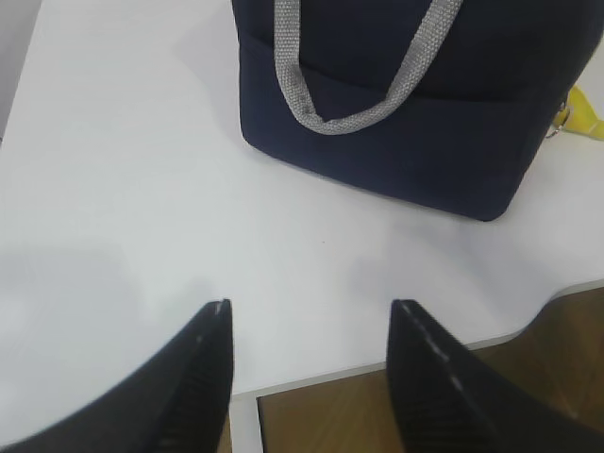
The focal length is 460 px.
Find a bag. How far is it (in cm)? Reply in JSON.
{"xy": [406, 141], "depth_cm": 29.6}
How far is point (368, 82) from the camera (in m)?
0.274
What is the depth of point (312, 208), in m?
0.355
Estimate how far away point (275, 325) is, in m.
0.296
